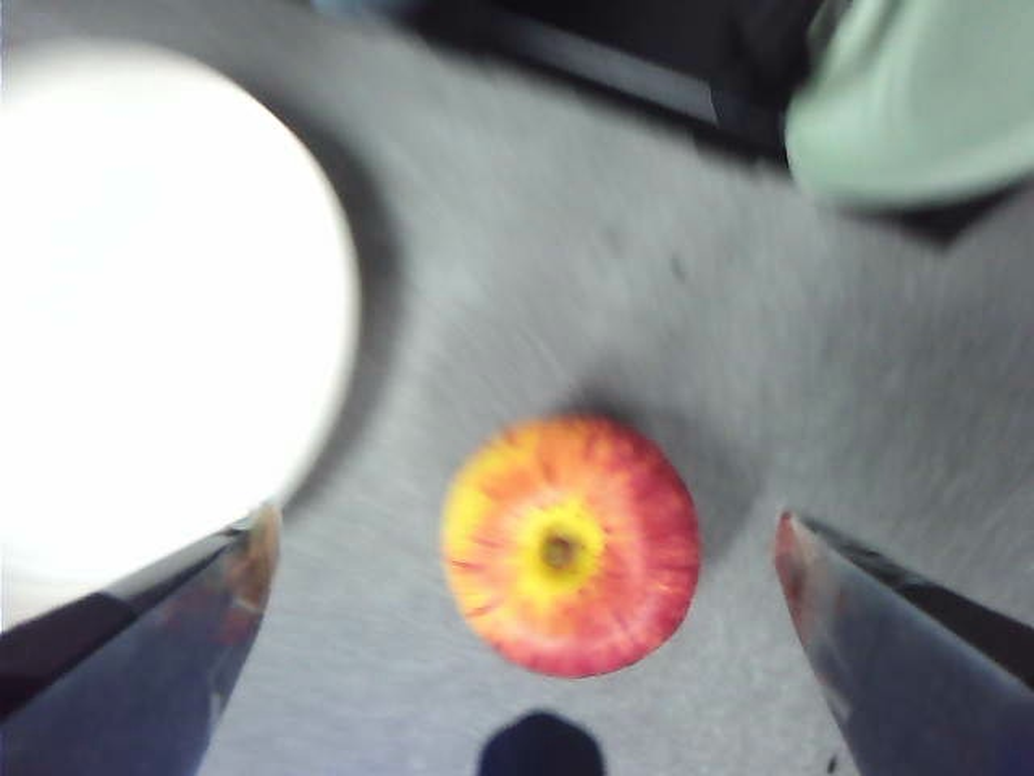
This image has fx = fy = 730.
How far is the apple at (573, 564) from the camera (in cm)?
18.6
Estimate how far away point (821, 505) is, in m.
0.246
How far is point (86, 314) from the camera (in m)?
0.279
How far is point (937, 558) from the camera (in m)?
0.239
